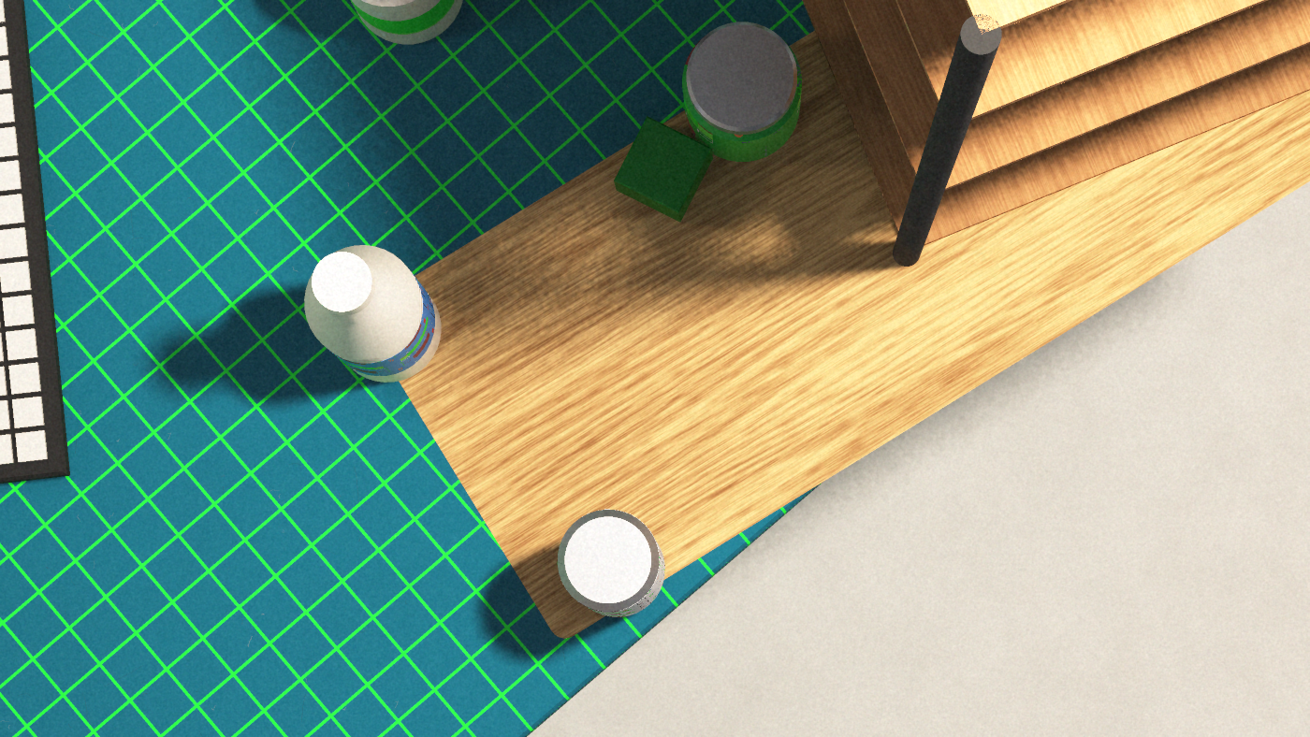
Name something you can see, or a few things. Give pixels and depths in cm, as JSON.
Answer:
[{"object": "cube", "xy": [663, 169], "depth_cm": 202.2}, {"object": "bottle", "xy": [372, 313], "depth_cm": 187.3}]

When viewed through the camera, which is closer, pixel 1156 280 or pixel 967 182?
pixel 967 182

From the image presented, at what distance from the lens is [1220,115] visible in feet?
6.73

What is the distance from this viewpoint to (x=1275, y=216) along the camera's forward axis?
2.99 metres

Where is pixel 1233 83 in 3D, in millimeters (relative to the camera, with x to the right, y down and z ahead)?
(322, -159, 2052)

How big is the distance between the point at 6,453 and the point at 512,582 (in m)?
0.29

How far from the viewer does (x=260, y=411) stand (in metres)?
2.06

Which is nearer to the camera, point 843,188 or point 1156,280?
point 843,188

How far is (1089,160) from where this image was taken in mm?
2051

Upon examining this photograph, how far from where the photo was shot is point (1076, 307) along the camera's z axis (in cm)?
205.0

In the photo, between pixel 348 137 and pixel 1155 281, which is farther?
pixel 1155 281

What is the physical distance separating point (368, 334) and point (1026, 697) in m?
1.19

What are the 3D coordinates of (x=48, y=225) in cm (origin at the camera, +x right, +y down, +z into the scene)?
(-34.1, -8.0, 207.0)

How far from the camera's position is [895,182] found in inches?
80.80

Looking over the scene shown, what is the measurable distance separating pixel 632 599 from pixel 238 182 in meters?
0.35

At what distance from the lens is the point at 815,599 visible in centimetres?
297.1

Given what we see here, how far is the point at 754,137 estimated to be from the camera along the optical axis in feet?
6.50

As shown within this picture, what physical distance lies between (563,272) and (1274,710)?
109.8cm
